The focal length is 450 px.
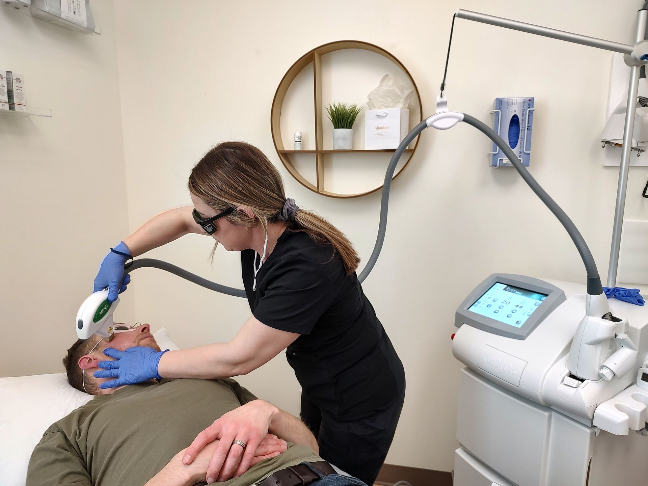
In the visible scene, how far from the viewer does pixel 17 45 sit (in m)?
1.58

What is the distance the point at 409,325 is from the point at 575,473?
89 cm

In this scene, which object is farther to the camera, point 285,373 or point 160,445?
point 285,373

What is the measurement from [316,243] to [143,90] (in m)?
1.46

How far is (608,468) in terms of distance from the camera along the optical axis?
3.83 feet

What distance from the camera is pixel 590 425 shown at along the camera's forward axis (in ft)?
3.56

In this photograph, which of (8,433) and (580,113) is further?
(580,113)

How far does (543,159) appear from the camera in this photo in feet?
5.51

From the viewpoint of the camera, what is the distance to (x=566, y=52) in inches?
63.6

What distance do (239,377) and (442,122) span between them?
1.58m

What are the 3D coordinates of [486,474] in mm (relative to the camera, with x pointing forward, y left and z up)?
(1328, -480, -684)

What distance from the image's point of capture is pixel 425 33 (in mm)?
1729

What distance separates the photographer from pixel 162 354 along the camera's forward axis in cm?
117

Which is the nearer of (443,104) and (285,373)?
(443,104)

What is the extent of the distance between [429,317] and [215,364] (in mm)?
1096

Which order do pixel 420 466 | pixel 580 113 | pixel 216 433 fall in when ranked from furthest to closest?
pixel 420 466 → pixel 580 113 → pixel 216 433

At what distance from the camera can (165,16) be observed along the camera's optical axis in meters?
2.00

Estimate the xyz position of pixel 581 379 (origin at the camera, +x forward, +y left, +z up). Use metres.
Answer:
(1.11, -0.64, -0.34)

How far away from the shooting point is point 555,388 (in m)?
1.11

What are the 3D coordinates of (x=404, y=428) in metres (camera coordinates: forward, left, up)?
(2.02, -0.36, -0.83)

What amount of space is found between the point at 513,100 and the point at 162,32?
1.52 meters

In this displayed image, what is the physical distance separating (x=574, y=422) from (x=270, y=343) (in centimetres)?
78

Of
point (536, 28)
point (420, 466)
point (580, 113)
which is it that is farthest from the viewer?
point (420, 466)
